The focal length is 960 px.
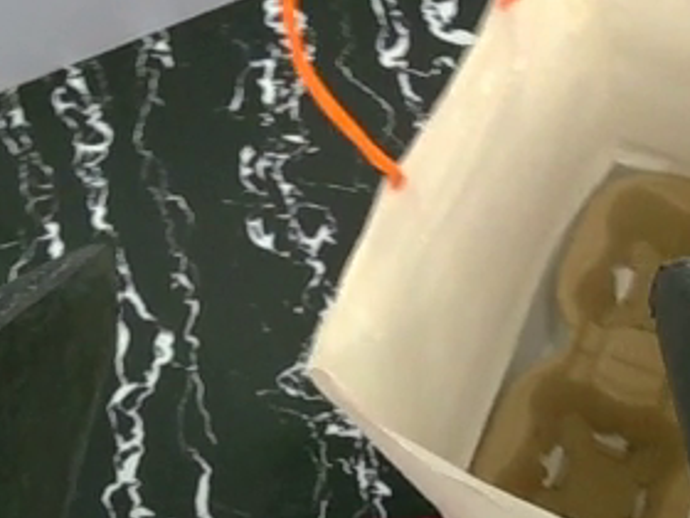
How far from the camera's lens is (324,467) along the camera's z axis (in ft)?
1.76

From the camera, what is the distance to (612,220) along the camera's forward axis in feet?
1.68

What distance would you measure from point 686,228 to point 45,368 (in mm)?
442

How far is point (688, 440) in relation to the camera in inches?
5.33

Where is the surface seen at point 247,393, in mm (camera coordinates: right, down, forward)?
(-55, 76, 565)

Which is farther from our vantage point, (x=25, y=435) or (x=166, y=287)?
(x=166, y=287)

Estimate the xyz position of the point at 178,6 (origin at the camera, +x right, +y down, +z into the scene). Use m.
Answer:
(-0.120, -0.182, 0.683)

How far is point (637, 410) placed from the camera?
1.568 ft

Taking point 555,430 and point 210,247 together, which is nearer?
point 555,430

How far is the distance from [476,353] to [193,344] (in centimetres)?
20.6

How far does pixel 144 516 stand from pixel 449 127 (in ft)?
1.09

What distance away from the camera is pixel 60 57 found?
69.7 centimetres

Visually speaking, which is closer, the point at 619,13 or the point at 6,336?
the point at 6,336

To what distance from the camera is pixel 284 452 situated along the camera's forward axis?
1.788 feet

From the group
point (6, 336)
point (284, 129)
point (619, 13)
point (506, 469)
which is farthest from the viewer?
point (284, 129)

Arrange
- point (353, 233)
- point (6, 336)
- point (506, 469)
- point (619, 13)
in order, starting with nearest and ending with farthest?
1. point (6, 336)
2. point (619, 13)
3. point (506, 469)
4. point (353, 233)

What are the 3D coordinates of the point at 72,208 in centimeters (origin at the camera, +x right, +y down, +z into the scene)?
(-18.1, -3.5, 65.2)

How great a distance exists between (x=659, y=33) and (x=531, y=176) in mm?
82

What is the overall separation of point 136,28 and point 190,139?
10.5 centimetres

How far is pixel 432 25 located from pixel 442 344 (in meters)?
0.31

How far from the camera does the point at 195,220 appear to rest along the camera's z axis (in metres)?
0.62

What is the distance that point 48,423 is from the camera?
0.13 meters

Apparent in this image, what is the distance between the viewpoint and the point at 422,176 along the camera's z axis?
314 millimetres
